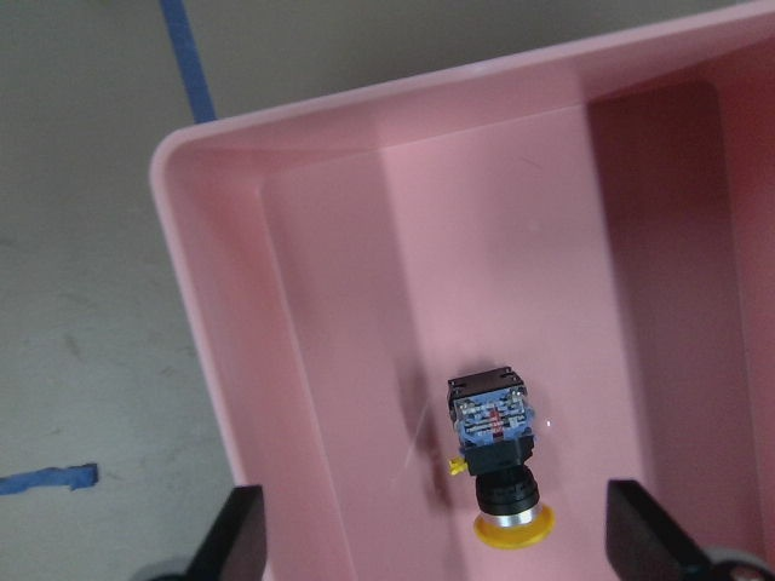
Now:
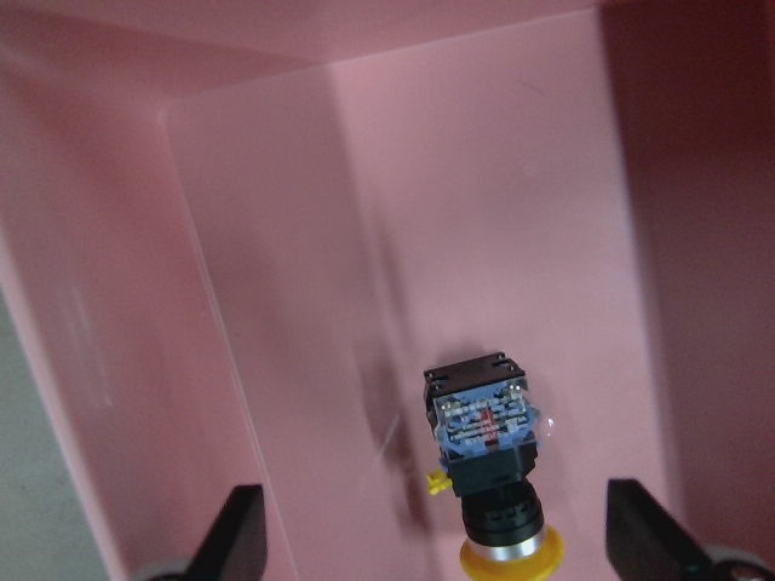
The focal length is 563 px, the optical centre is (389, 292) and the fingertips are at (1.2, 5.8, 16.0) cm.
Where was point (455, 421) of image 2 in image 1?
[470, 418]
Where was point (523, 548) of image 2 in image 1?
[522, 517]
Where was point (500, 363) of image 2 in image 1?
[507, 375]
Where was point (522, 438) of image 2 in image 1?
[521, 432]
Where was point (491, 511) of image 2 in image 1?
[497, 488]
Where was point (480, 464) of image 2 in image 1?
[489, 451]
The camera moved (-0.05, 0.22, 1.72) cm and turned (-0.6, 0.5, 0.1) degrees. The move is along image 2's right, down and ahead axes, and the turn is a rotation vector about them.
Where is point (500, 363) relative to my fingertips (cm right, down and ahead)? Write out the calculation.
Match in image 1: (507, 375)
Lens distortion: small
Without the rotation = (507, 375) rotated by (0.6, -0.5, -0.1) degrees = (502, 369)
Shift in y = 369 − 363 = 6 px, too small to triangulate
Estimated depth ≈ 19.9 cm
Right of the camera = (x − centre x) × depth ÷ focal length = (500 − 389) × 19.9 ÷ 563 = 3.9 cm
Down from the camera = (y − centre y) × depth ÷ focal length = (363 − 292) × 19.9 ÷ 563 = 2.5 cm
Offset = (right, down, depth) − fingertips = (3.9, 2.5, 19.9) − (1.2, 5.8, 16.0) = (2.7, -3.3, 3.9) cm
Between the fingers? no
